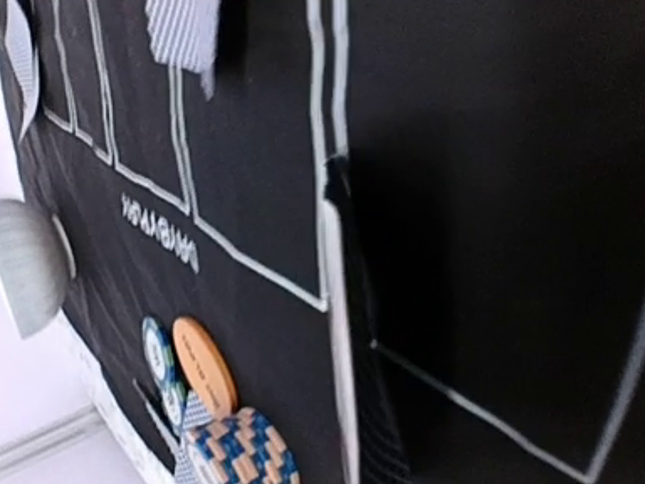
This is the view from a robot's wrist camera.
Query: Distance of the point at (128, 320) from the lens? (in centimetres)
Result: 33.2 cm
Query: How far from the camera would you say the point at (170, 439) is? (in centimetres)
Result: 33.1 cm
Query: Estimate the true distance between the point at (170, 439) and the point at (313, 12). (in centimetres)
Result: 29.1 cm
